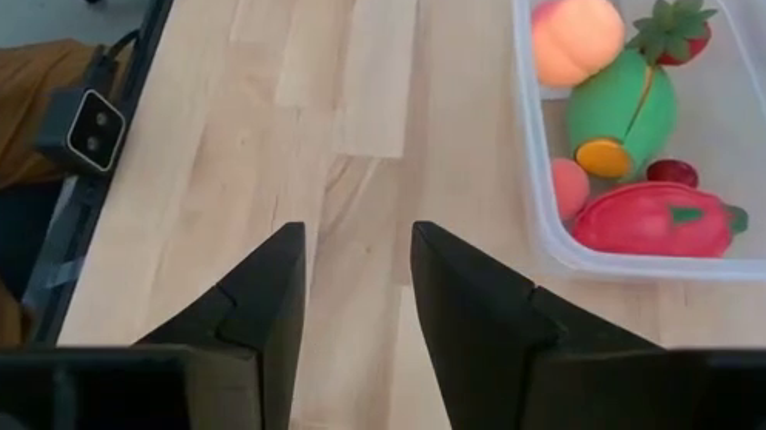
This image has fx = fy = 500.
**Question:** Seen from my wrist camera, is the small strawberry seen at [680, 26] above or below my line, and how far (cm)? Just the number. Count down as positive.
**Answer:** -2.8

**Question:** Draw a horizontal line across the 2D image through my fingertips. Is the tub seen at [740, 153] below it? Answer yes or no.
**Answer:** No.

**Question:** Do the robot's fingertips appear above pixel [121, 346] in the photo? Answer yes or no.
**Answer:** Yes.

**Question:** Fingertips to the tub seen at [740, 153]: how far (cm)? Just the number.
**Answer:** 24.0

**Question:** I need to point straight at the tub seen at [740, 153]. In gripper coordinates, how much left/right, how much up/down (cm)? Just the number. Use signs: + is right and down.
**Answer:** [19.7, 2.9]

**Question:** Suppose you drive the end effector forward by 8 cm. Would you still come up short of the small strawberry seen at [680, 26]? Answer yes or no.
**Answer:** Yes.

